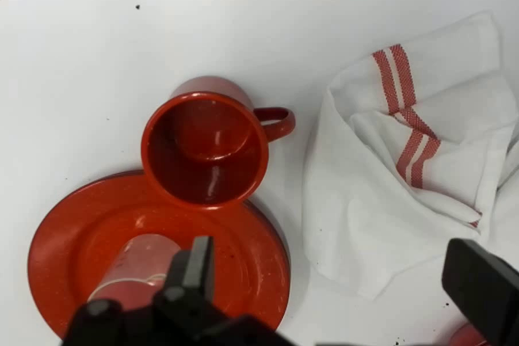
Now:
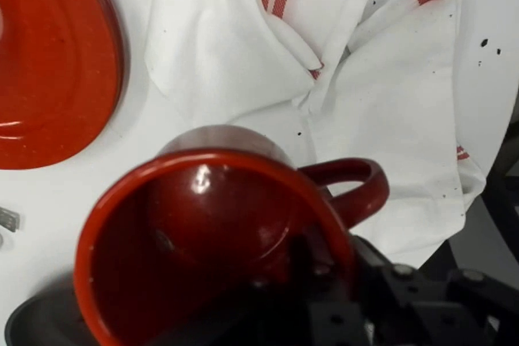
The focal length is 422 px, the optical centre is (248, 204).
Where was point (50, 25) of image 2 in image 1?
[221, 249]
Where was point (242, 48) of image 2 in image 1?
[396, 222]
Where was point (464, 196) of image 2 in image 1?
out of view
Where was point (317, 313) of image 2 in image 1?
on the gripper
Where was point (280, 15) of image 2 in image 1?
[419, 184]
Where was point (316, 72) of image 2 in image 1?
[476, 222]
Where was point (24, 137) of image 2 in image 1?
hidden
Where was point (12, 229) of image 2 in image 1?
out of view
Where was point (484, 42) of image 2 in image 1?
out of view
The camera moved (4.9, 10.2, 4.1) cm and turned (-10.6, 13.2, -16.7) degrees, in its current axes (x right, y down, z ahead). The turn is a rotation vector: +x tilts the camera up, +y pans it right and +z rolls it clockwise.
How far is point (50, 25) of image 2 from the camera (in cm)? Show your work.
Same point in image 1: (221, 249)
Lens distortion: small
Without the rotation = (221, 249) rotated by (10.6, -13.2, 16.7) degrees = (120, 147)
Shift in y = 147 - 25 = 122 px
Pixels from centre = 147 - 204 = -57 px
Depth = (focal length * move down - pixels from centre * move ahead) / shift = (422 * 10.2 - (-57) * 4.1) / 122 = (4304.4 - (-233.7)) / 122 = 4538.1 / 122 = 37.2 cm
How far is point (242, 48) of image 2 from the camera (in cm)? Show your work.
Same point in image 1: (396, 222)
Lens distortion: small
Without the rotation = (396, 222) rotated by (10.6, -13.2, 16.7) degrees = (295, 172)
Shift in y = 172 - 48 = 124 px
Pixels from centre = 172 - 204 = -32 px
Depth = (focal length * move down - pixels from centre * move ahead) / shift = (422 * 10.2 - (-32) * 4.1) / 124 = (4304.4 - (-131.2)) / 124 = 4435.6 / 124 = 35.8 cm
